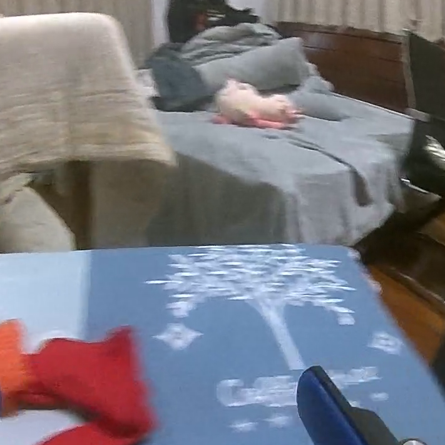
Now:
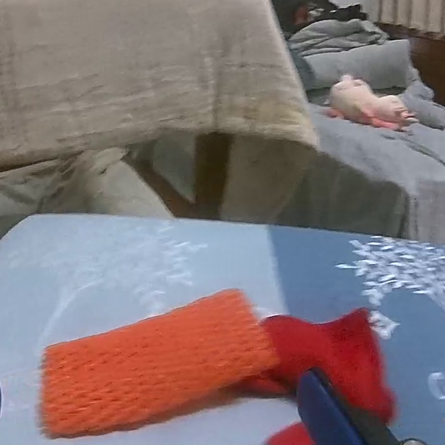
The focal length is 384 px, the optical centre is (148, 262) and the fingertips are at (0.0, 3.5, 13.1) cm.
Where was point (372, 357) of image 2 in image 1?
[132, 372]
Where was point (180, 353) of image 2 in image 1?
out of view
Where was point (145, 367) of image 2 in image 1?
out of view
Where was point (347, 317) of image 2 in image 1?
[115, 336]
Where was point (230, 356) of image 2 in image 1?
[0, 376]
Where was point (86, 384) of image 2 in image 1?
out of view
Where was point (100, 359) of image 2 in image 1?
out of view
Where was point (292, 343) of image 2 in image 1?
[59, 362]
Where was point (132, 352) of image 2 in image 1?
out of view
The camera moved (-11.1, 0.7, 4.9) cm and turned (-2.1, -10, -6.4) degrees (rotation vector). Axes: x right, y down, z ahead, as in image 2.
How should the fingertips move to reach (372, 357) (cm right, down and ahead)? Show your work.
In image 1: (132, 372)
Lens distortion: too large to triangulate
Depth: about 19.9 cm
Right of the camera: about 13.6 cm
Down from the camera: about 5.8 cm
Offset = (right, down, depth) - fingertips = (13.6, 5.8, 19.9) - (0.0, 3.5, 13.1) = (13.6, 2.3, 6.8) cm
If I closed now, would that point be between the fingertips? no
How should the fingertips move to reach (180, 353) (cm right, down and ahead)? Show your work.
In image 1: out of view, so can't triangulate
Depth: about 21.1 cm
Right of the camera = (x - centre x) * depth / focal length = (180 - 148) * 21.1 / 384 = 1.8 cm
Down from the camera = (y - centre y) * depth / focal length = (353 - 262) * 21.1 / 384 = 5.0 cm
Offset = (right, down, depth) - fingertips = (1.8, 5.0, 21.1) - (0.0, 3.5, 13.1) = (1.8, 1.5, 8.0) cm
If I closed now, would that point be between the fingertips? no
